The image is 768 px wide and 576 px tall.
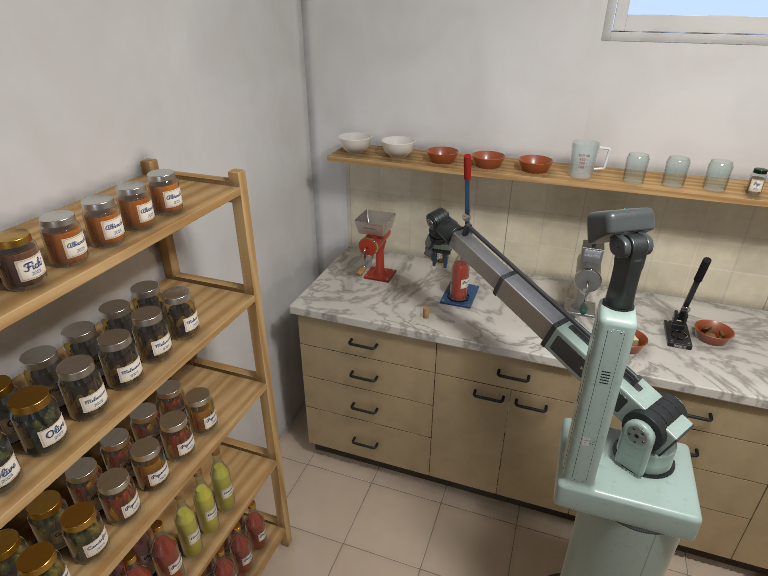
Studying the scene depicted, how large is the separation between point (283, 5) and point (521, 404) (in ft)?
5.96

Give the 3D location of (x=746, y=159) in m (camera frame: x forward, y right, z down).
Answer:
(1.957, 1.320, -0.468)

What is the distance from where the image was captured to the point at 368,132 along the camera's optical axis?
2400mm

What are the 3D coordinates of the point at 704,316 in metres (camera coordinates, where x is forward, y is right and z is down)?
(2.131, 1.271, 0.113)

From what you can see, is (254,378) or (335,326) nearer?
(254,378)

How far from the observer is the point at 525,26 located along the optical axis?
200.1 centimetres

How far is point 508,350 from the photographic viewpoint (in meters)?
1.94

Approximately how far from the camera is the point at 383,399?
2.29 meters

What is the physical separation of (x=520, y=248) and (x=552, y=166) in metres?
0.41

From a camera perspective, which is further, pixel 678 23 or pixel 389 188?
pixel 389 188

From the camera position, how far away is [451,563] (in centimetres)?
215.5

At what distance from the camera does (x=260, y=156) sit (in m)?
2.14

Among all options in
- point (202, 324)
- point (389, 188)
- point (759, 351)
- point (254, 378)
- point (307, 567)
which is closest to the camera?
point (202, 324)

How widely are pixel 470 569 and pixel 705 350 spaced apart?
1224 millimetres

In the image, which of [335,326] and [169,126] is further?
[335,326]

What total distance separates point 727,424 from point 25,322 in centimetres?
212.0

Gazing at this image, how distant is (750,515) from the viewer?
194.3 centimetres

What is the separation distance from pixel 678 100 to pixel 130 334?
1958 millimetres

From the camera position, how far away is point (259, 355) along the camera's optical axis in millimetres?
1745

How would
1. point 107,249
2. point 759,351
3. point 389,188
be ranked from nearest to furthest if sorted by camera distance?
point 107,249 < point 759,351 < point 389,188

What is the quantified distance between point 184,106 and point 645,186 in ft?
5.21

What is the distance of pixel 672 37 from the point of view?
1881mm

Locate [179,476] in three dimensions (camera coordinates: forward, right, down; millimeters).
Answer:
(1453, -553, 510)
